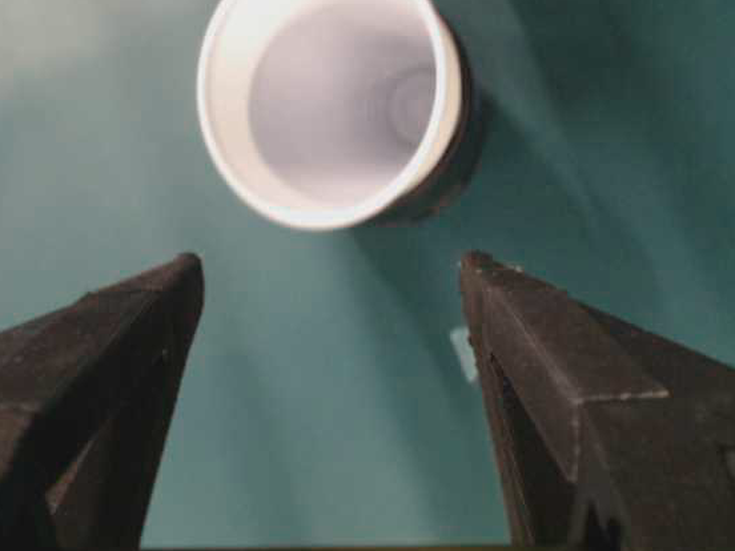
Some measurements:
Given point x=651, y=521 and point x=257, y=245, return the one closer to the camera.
point x=651, y=521
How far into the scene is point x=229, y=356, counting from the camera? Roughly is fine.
13in
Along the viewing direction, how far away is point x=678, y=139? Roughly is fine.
12in
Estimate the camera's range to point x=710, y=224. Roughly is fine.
12in
